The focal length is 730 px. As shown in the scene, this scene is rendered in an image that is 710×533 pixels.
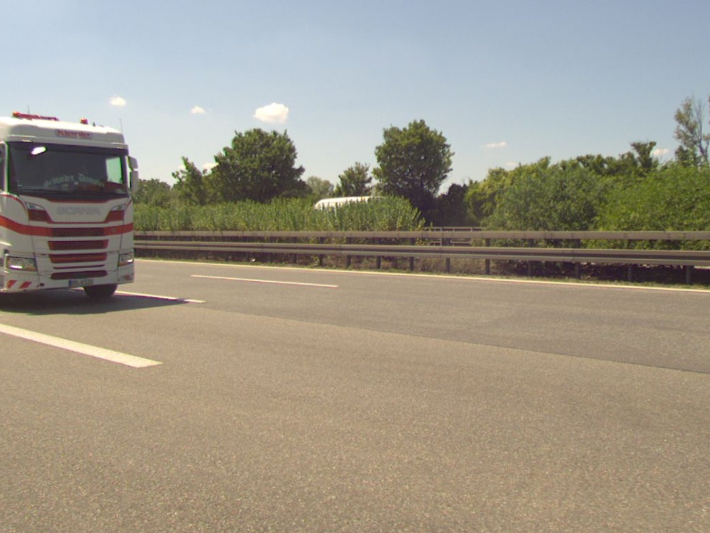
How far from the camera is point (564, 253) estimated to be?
17.1 m

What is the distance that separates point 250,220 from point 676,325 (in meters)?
18.7

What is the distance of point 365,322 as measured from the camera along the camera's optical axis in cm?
1111

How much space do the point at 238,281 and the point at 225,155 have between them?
148 ft

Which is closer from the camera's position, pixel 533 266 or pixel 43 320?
pixel 43 320

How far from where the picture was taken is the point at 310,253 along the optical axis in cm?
2359

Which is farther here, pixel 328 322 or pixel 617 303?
pixel 617 303

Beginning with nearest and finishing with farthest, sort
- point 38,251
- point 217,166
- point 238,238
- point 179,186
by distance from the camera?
point 38,251 < point 238,238 < point 217,166 < point 179,186

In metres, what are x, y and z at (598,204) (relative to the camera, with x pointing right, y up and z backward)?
(6.05, 1.48, -17.71)

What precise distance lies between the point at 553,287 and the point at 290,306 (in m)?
6.03

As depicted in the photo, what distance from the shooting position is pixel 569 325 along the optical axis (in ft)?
33.2

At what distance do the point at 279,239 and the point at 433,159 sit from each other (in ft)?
80.0

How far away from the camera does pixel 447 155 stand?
50.1 meters

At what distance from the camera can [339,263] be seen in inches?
970

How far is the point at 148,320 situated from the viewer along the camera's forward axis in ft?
38.7

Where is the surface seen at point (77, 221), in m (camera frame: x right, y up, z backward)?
(-5.96, 0.95, -15.85)

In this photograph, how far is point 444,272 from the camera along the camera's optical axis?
20.3m

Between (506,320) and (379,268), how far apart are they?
1146 cm

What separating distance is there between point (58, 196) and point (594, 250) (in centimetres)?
1218

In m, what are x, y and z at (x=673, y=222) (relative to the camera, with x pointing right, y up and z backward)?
(7.11, 0.94, -15.85)

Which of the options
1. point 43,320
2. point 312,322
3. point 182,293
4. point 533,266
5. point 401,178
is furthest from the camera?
point 401,178

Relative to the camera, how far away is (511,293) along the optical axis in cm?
1467
